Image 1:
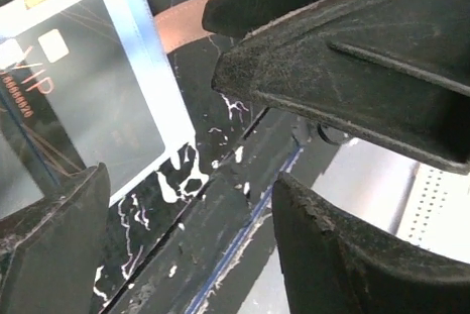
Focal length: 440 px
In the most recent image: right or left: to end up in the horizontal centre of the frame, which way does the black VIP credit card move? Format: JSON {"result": "right"}
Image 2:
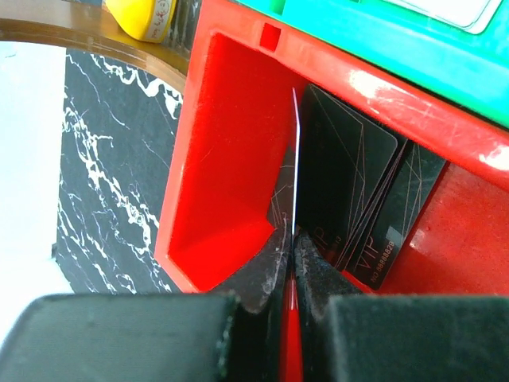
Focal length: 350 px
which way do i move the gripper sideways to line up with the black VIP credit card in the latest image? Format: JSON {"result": "right"}
